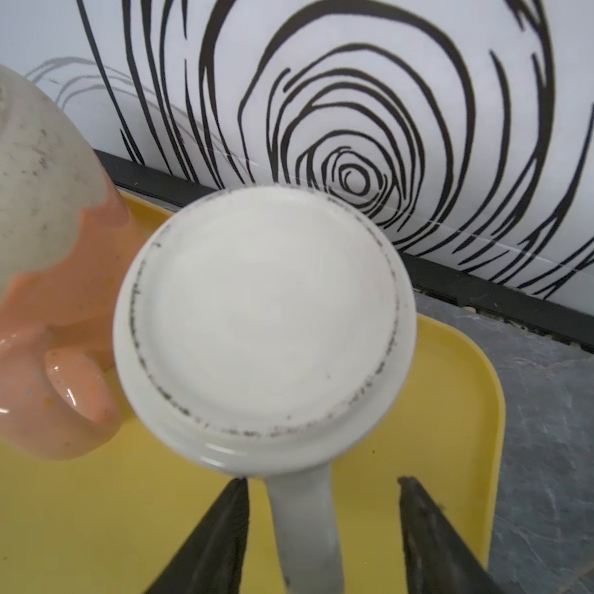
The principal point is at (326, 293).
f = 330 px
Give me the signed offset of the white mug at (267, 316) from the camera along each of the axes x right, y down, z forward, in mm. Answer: (-15, 3, 85)
